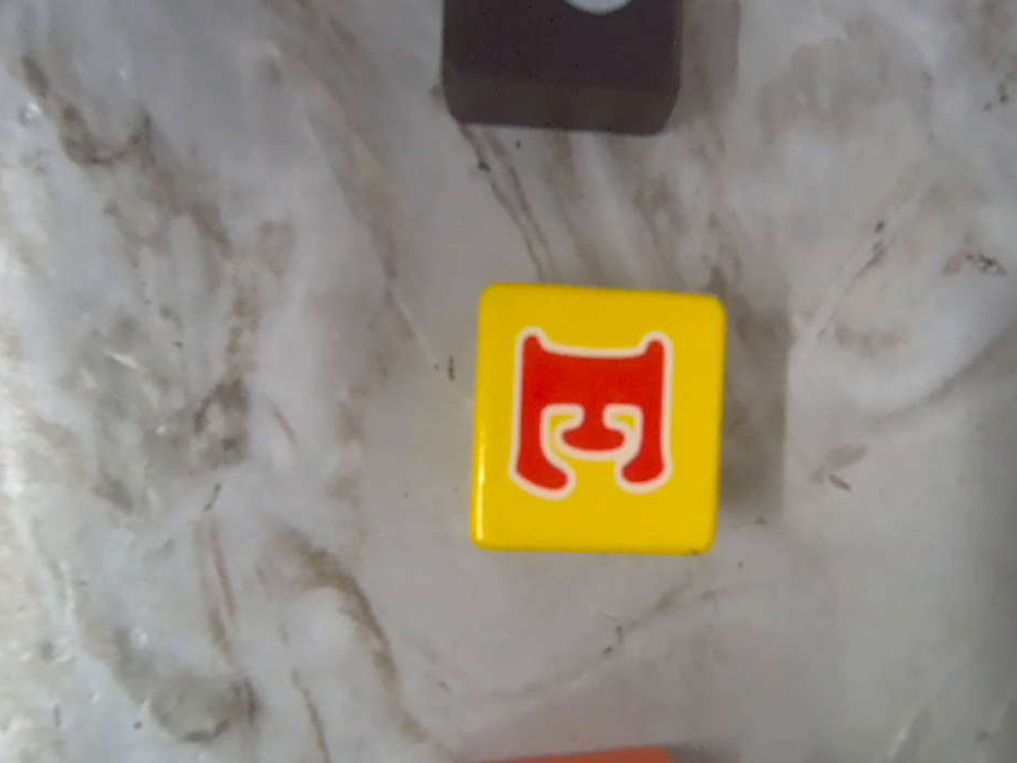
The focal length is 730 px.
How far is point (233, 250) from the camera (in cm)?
9.9
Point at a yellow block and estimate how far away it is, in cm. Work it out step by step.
Pixel: (595, 365)
Edges: (475, 415), (721, 424)
Size in the image = sqrt((721 - 475)**2 + (424 - 415)**2) = 246 px
Real size ~ 2.8 cm
Depth = focal length * real size / size in the image = 730 * 2.8 / 246 = 8.3 cm
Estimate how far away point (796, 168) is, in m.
0.11
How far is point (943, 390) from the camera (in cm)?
10.9
